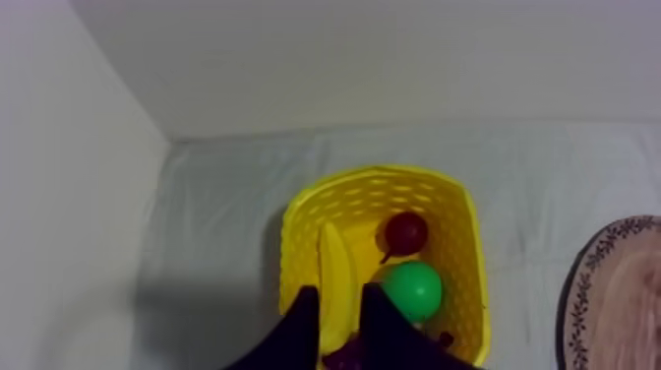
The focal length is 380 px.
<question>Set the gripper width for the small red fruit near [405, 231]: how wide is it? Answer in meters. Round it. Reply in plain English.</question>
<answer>About 0.05 metres, judging by the image.</answer>
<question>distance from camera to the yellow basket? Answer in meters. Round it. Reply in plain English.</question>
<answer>Looks like 0.37 metres.</answer>
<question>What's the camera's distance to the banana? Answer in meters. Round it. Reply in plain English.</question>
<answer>Depth: 0.42 metres.</answer>
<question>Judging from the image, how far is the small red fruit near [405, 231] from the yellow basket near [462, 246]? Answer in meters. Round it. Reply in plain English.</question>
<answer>I get 0.07 metres.</answer>
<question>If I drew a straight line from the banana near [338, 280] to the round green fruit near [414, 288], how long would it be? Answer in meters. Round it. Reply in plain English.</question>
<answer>0.09 metres or so.</answer>
